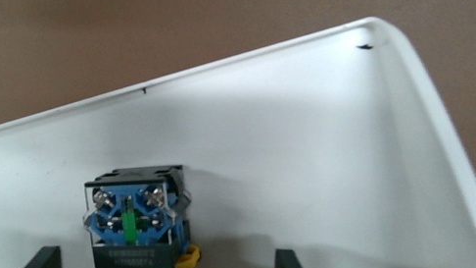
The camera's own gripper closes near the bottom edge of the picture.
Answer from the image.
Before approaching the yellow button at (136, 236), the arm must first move 1.4 cm to the left and 1.2 cm up.
